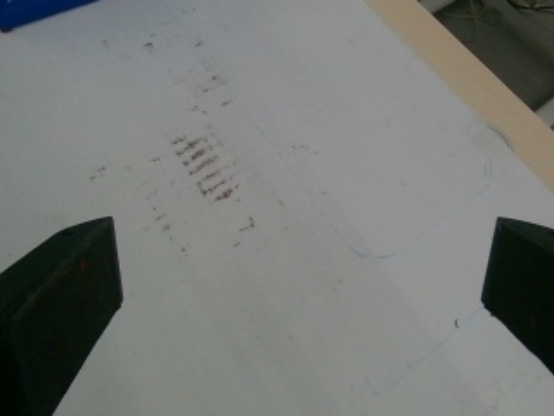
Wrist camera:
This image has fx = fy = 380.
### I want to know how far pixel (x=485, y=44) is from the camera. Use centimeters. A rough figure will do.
About 153 cm

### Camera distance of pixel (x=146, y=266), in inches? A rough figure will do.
About 11 in

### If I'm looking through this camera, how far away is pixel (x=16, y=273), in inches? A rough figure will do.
About 3 in

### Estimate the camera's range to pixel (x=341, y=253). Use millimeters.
About 308 mm

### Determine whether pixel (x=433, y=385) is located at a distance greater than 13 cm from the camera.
Yep

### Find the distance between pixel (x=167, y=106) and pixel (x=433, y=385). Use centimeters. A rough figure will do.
About 32 cm

